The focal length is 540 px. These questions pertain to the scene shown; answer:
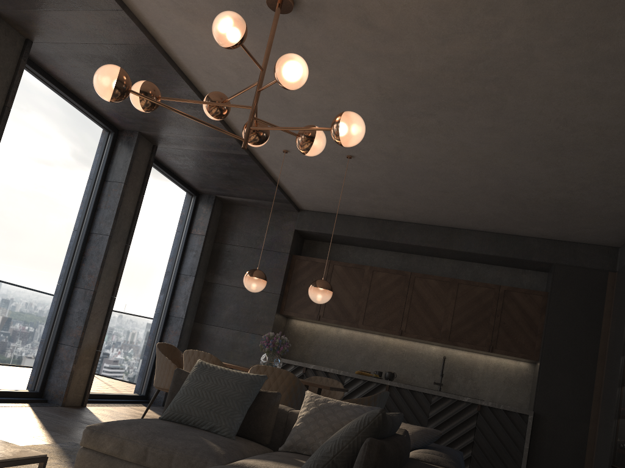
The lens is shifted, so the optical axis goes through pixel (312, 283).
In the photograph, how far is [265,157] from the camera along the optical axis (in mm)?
5985

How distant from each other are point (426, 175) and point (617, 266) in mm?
2727

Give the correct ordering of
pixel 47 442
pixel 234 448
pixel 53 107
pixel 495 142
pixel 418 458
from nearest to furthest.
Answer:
pixel 418 458, pixel 234 448, pixel 47 442, pixel 495 142, pixel 53 107

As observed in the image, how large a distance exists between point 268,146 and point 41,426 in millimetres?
3380

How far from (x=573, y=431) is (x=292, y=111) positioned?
15.3 ft

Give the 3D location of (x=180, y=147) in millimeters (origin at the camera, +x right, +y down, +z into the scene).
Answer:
(-1491, -1539, 6108)

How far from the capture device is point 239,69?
4.26m

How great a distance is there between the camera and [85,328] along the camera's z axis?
555 centimetres

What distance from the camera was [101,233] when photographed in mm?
5719

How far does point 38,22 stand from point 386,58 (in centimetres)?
267

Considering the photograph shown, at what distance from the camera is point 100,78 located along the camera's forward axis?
276 cm

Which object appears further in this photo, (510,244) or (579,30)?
(510,244)

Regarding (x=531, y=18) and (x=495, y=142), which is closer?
(x=531, y=18)

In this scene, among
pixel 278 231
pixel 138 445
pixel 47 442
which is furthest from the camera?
pixel 278 231

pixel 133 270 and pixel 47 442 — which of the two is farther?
pixel 133 270

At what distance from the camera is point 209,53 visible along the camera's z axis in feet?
13.5

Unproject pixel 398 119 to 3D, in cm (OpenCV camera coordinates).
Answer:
(72, -137, 452)

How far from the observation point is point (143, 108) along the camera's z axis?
3.35 metres

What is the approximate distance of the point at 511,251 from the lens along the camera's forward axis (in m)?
6.73

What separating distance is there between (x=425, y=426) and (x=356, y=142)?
177 inches

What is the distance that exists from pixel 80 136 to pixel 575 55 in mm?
4537

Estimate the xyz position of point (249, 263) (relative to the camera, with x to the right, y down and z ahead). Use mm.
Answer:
(-899, -282, 7669)

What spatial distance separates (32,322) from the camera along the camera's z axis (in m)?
5.27
